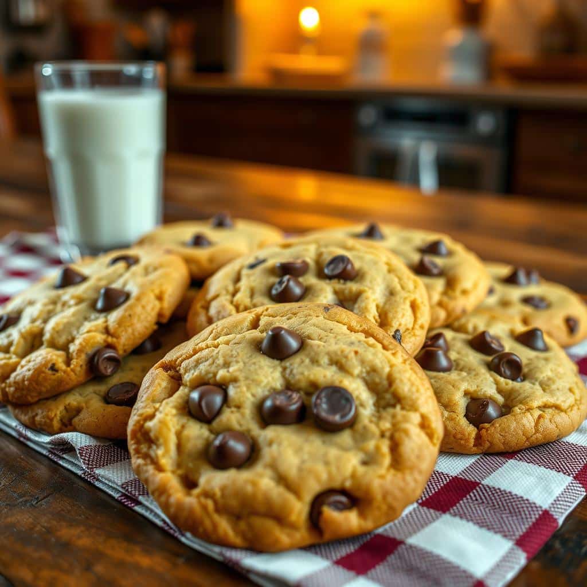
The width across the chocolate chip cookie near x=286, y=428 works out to 8.8 cm.
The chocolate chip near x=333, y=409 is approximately 1.3 cm in width.
